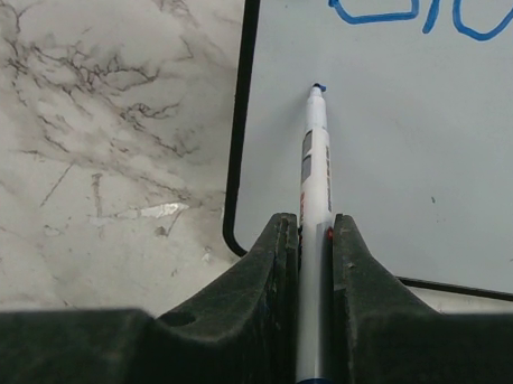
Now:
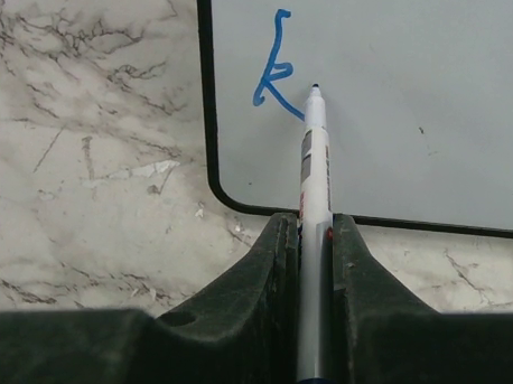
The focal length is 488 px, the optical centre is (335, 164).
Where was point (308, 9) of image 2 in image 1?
[344, 84]
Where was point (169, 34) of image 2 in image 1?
[184, 75]
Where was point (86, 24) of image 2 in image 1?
[102, 59]
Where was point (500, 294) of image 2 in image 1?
hidden
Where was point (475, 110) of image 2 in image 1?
[485, 185]
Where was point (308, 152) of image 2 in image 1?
moved
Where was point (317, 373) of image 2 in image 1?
moved
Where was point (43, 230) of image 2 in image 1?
[47, 266]
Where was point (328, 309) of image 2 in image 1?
on the gripper
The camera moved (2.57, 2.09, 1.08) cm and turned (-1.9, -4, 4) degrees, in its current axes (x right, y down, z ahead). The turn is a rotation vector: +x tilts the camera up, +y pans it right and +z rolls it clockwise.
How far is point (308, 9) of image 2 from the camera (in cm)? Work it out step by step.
In image 1: (344, 84)
Lens distortion: small
With the camera's turn undone = (344, 84) rotated by (1.9, 4, -4) degrees = (372, 65)
Parallax in x = 372 − 308 = 64 px
Pixels from centre = 372 − 335 = 37 px
Depth = (focal length × move right − pixels from centre × move ahead) ÷ parallax = (488 × 2.57 − 37 × 1.08) ÷ 64 = (1254.16 − 39.96) ÷ 64 = 1214.2 ÷ 64 = 19.0 cm
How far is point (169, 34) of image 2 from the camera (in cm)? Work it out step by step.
In image 1: (184, 75)
Lens distortion: small
With the camera's turn undone = (184, 75) rotated by (1.9, 4, -4) degrees = (213, 70)
Parallax in x = 213 − 169 = 44 px
Pixels from centre = 213 − 335 = -122 px
Depth = (focal length × move right − pixels from centre × move ahead) ÷ parallax = (488 × 2.57 − (-122) × 1.08) ÷ 44 = (1254.16 − (-131.76)) ÷ 44 = 1385.92 ÷ 44 = 31.5 cm
